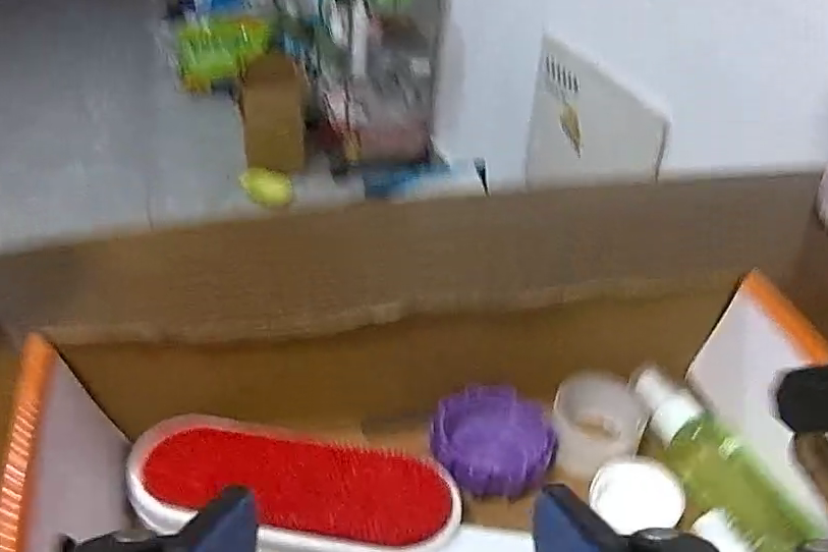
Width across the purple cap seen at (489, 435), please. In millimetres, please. The purple cap seen at (489, 435) measures 55 millimetres across.
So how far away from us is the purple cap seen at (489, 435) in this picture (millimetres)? Looking through the camera, the purple cap seen at (489, 435) is about 323 millimetres away.
